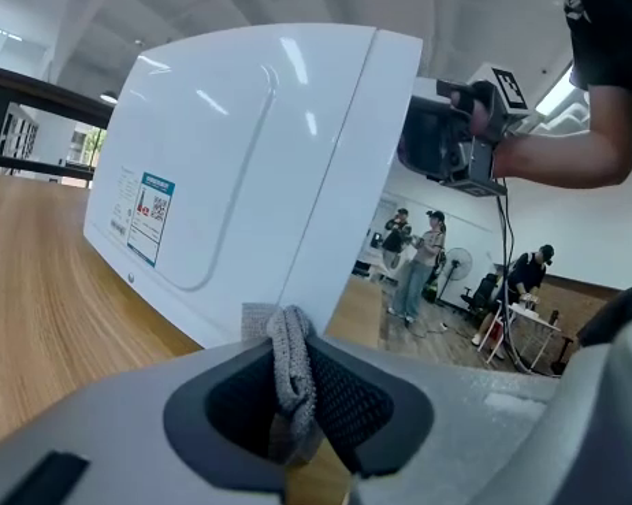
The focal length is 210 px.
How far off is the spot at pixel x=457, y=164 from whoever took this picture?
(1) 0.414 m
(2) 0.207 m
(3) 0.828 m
(2)
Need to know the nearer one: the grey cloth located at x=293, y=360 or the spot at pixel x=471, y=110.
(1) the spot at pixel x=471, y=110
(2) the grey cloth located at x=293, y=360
(2)
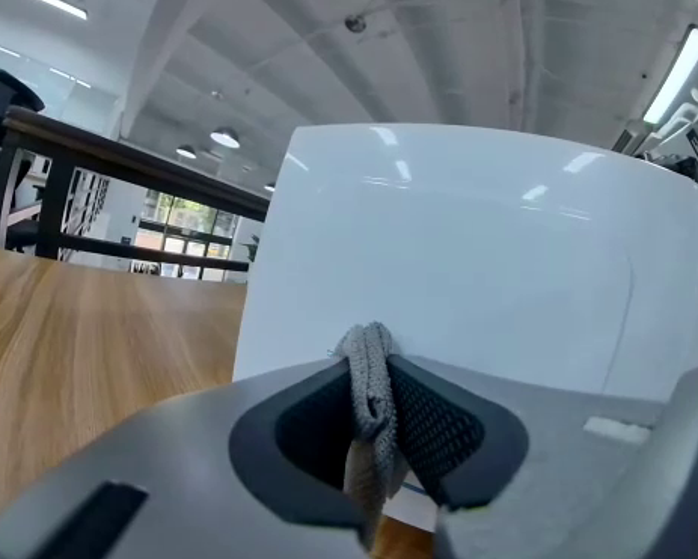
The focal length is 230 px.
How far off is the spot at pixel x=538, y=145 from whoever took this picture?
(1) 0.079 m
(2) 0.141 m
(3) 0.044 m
(1)
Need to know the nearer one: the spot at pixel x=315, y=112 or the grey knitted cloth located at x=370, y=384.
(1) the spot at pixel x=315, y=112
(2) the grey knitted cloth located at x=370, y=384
(2)
